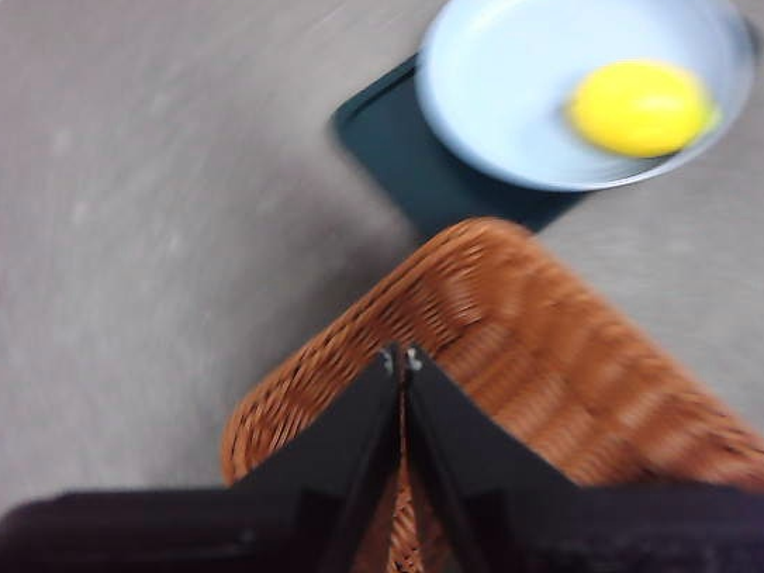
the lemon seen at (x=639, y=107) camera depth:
37 centimeters
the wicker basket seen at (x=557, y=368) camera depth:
36 centimeters
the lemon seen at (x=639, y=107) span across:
6 centimeters
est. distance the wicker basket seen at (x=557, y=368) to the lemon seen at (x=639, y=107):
16 centimeters
